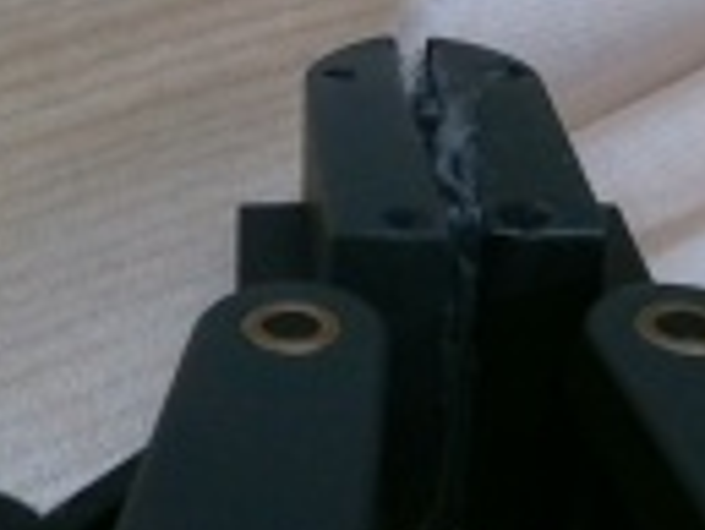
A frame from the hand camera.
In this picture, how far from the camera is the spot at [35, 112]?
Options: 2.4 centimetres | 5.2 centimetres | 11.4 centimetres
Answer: 11.4 centimetres
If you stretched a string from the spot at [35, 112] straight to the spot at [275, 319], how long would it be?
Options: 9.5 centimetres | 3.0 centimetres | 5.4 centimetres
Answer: 5.4 centimetres
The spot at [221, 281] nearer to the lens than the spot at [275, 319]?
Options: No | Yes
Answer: No
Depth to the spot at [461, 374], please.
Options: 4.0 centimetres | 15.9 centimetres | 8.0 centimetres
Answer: 8.0 centimetres
